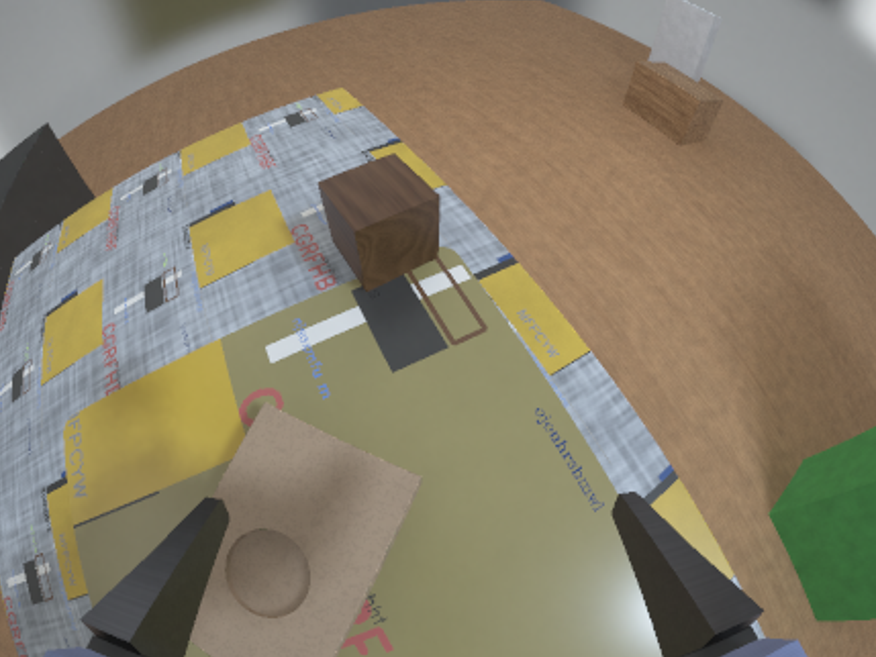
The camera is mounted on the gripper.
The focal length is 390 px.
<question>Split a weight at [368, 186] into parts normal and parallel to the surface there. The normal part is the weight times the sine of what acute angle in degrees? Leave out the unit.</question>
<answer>90</answer>
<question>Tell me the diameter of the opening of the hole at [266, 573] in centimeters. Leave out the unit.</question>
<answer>4.6</answer>
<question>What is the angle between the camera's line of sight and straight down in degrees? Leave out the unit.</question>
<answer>31</answer>
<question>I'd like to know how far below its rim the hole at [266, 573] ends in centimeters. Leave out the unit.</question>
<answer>0.6</answer>
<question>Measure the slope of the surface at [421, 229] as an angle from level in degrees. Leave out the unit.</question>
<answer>90</answer>
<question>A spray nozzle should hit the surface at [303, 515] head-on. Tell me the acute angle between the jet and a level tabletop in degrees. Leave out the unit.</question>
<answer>90</answer>
